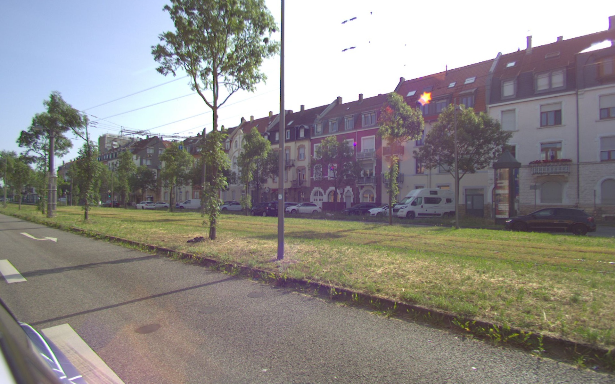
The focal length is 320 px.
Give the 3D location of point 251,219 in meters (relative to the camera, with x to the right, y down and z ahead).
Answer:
(-3.54, 1.93, 22.26)

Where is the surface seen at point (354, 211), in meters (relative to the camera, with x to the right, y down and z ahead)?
(5.13, 1.98, 31.68)

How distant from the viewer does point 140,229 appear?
1331 centimetres

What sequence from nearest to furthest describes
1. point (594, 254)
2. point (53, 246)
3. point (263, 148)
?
point (594, 254) → point (53, 246) → point (263, 148)

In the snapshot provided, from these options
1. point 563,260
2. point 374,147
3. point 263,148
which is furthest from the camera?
point 374,147

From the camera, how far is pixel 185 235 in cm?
1079

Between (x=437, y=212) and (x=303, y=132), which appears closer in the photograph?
(x=437, y=212)

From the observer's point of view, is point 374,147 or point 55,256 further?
point 374,147

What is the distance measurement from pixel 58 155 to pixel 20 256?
2436 cm

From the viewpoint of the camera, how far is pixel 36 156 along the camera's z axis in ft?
85.3

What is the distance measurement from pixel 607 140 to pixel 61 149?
46214 mm

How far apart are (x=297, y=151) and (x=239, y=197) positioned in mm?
16356

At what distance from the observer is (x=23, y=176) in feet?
117

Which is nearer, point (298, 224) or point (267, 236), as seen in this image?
point (267, 236)

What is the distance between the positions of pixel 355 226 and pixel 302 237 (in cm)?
542

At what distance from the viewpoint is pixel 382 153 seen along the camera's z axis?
134 ft

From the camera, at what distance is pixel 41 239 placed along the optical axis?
1149 cm

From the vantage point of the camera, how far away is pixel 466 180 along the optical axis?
34071 millimetres

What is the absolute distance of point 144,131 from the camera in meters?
27.1

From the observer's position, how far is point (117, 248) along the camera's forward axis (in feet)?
31.2

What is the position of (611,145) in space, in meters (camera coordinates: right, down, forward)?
(25.78, -3.68, 26.68)

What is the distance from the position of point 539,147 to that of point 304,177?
3175cm

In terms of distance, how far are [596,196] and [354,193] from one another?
947 inches
